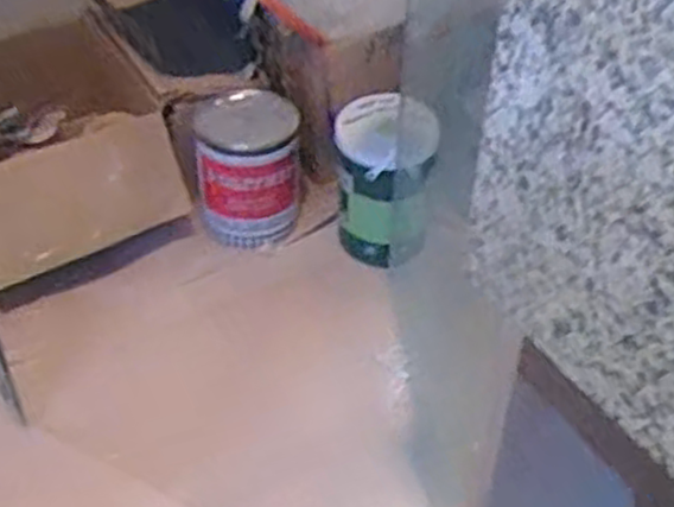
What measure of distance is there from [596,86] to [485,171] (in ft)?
0.330

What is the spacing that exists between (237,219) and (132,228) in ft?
0.586

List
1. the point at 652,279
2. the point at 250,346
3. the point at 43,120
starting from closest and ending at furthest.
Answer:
the point at 652,279 < the point at 250,346 < the point at 43,120

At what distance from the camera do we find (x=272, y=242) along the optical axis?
62.87 inches

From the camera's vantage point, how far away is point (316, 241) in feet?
5.193

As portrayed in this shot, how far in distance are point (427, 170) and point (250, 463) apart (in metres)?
0.536

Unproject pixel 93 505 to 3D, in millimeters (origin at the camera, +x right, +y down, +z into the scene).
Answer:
(-333, 344, 1266)

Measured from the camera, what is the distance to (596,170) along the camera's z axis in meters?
0.411

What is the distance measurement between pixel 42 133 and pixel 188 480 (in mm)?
798

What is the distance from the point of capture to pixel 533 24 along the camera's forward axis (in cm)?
41.3

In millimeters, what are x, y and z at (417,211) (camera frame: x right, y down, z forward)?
(131, -68, 1513)

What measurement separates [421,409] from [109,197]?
0.636m

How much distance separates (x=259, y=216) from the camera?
1581 millimetres

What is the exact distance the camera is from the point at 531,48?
0.420 meters

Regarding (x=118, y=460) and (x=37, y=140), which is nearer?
(x=118, y=460)

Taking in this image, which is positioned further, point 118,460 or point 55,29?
point 55,29

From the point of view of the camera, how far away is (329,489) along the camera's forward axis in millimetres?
1275

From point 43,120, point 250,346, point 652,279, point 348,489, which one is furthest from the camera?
point 43,120

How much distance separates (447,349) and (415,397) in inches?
3.33

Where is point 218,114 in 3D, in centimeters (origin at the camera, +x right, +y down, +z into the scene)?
(-20.6, -24.2, 161.7)

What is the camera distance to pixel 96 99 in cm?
169.4

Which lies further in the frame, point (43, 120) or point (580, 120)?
point (43, 120)

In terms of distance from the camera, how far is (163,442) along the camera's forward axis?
134.7 cm
